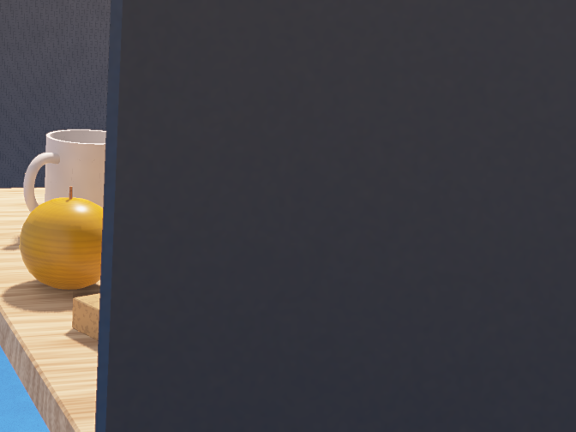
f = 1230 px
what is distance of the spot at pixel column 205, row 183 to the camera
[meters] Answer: about 0.600 m
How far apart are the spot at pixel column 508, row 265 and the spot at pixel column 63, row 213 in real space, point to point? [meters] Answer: about 0.397 m
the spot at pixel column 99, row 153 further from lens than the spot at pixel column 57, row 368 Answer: yes
